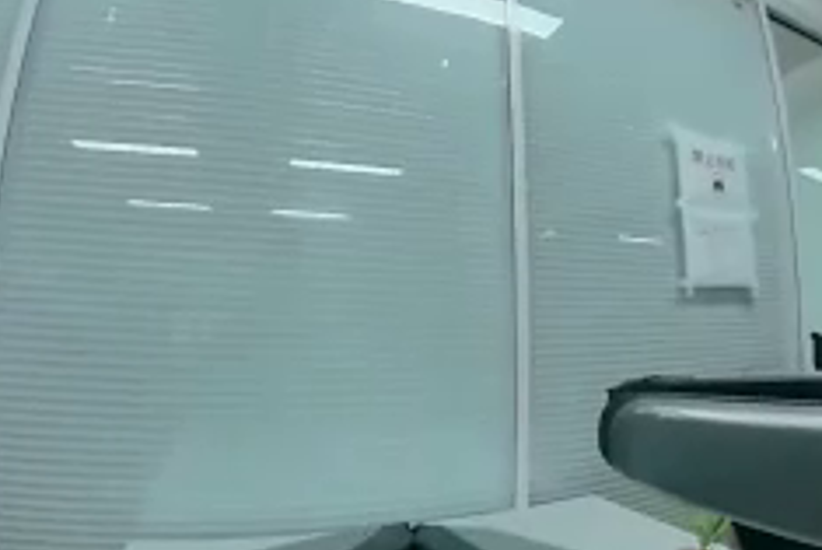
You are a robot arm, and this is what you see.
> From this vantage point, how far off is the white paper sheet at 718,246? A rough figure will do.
Close to 143 cm.
